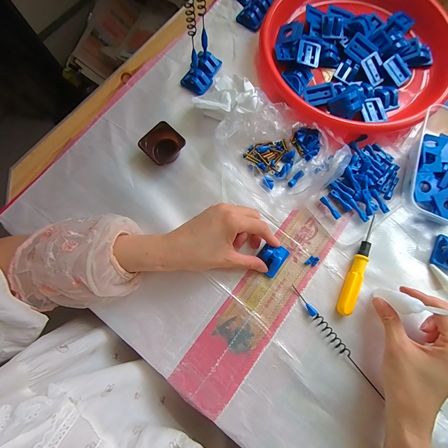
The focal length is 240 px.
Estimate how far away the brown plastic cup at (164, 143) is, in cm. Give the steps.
Edges: (148, 131), (176, 159)
Actual size parallel to the image plane ≈ 5.9 cm
Size in the image = √((176 - 148)² + (159 - 131)²) = 40 px
Depth = focal length · actual size / size in the image = 240 · 5.9 / 40 = 35.4 cm
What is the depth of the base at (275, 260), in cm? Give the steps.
Edges: (283, 247), (264, 273)
Actual size parallel to the image plane ≈ 4.4 cm
Size in the image = √((283 - 264)² + (273 - 247)²) = 32 px
Depth = focal length · actual size / size in the image = 240 · 4.4 / 32 = 33.0 cm
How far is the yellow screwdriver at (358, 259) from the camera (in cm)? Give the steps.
Edges: (375, 215), (342, 315)
Actual size parallel to the image plane ≈ 14.2 cm
Size in the image = √((375 - 342)² + (315 - 215)²) = 105 px
Depth = focal length · actual size / size in the image = 240 · 14.2 / 105 = 32.5 cm
